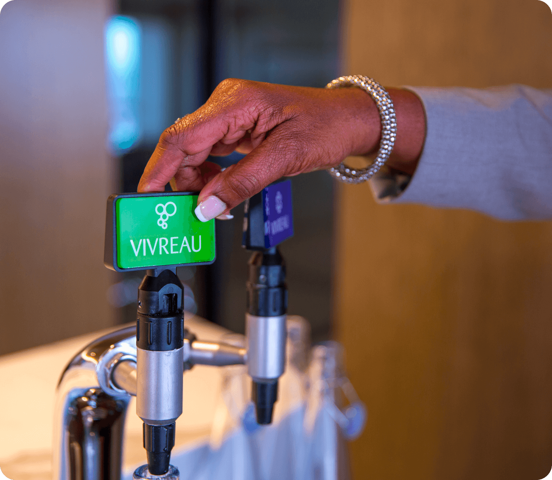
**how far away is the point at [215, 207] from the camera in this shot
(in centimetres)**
Depth: 46.7 centimetres.

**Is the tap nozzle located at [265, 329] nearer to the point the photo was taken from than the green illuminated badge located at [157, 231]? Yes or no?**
no

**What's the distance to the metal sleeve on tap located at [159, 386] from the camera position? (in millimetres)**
Maybe 451 millimetres.

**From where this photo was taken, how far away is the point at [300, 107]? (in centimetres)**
Close to 54.6 centimetres.

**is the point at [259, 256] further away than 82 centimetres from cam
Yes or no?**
no

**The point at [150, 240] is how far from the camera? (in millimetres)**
It's roughly 449 millimetres from the lens.

